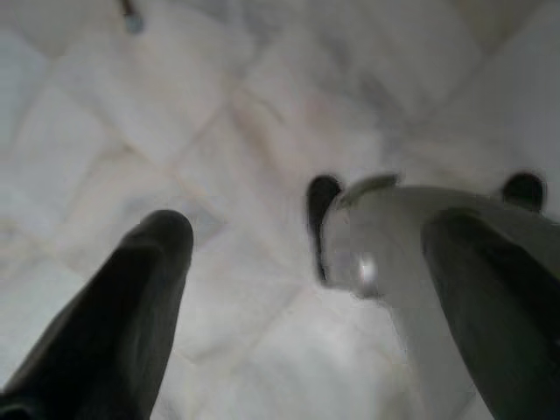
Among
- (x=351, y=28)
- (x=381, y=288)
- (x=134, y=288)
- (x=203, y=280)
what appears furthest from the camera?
(x=203, y=280)

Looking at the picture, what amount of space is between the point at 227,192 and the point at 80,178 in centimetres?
25.2

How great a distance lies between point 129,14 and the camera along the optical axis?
0.541 m

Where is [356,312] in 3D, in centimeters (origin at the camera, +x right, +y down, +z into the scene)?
(12.5, 18.0, 61.0)

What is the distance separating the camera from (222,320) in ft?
2.041

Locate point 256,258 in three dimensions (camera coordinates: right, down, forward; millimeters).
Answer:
(-45, 86, 608)

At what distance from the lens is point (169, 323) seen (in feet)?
0.266

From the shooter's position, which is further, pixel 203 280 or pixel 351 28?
pixel 203 280

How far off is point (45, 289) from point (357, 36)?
0.684 m

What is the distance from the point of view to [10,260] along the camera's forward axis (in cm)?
62.5

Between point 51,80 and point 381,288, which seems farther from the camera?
point 51,80

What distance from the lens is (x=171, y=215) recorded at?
97 millimetres

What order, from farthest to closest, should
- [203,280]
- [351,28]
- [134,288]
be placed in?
[203,280]
[351,28]
[134,288]

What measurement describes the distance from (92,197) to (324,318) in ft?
1.473

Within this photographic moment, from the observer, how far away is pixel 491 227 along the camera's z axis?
0.285ft

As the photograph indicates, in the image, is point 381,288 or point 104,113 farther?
point 104,113

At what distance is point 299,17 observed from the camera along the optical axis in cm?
56.3

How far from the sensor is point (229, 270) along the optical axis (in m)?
0.612

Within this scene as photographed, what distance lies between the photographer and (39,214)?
61.4cm

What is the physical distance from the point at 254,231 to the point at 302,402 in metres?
0.318

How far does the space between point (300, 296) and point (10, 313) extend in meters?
0.518

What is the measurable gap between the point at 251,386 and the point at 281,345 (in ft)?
0.310

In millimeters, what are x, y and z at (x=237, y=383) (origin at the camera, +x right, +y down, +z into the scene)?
(-81, 313, 631)
